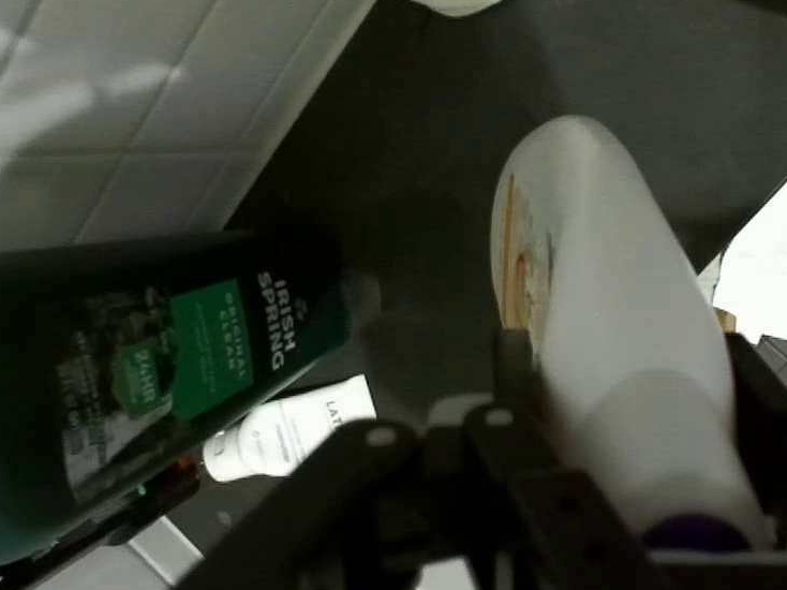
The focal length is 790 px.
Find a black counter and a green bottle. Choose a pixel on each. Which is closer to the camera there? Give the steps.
Black counter: pixel (653, 44), depth ~ 35.4 cm
Green bottle: pixel (11, 377), depth ~ 21.6 cm
Compare the depths: 21.6 < 35.4
Answer: green bottle
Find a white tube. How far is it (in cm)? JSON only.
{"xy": [268, 440], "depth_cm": 43.9}
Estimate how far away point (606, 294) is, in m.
0.153
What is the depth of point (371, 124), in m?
0.401
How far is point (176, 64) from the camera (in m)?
0.303
